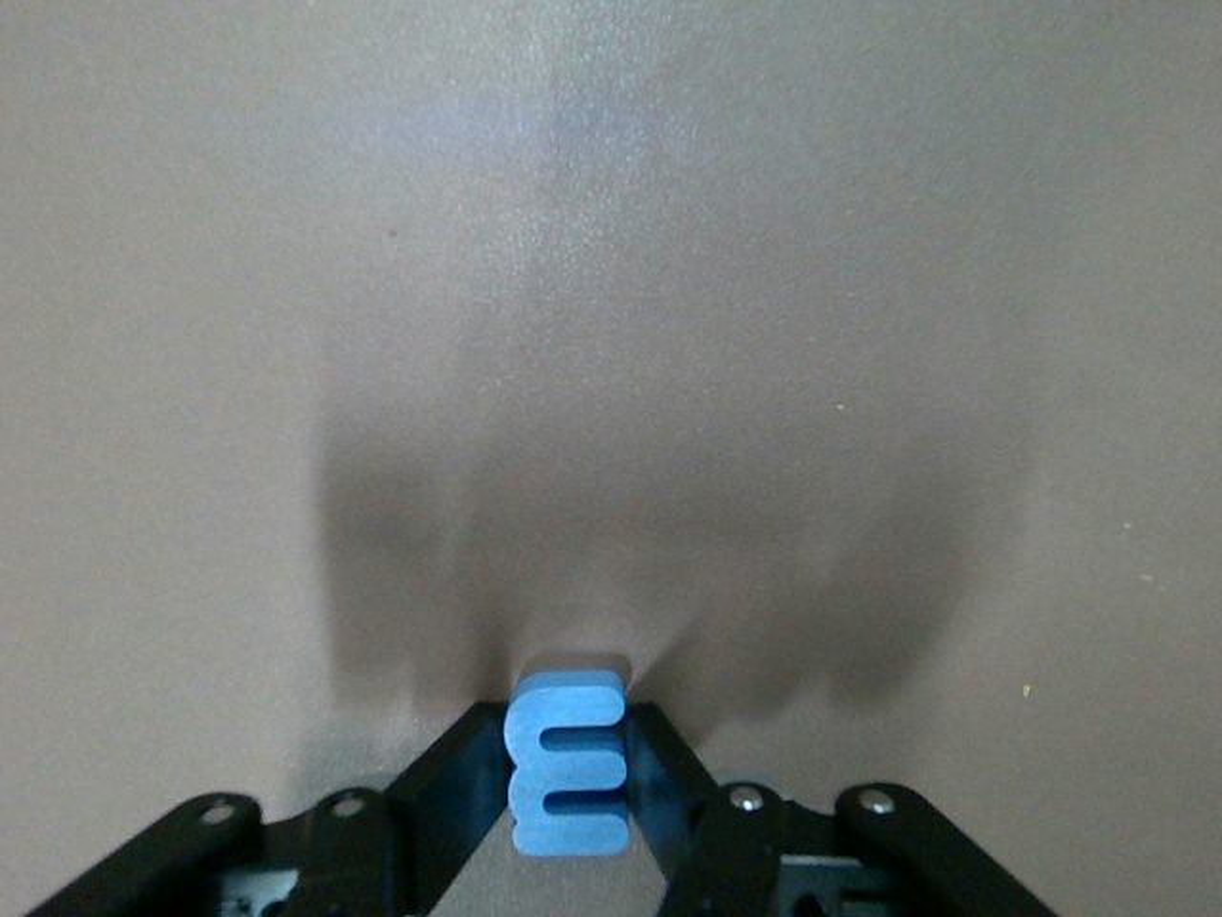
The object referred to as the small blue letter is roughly 3.6 cm long.
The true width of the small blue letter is 2.1 cm.
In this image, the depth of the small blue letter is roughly 14.2 cm.
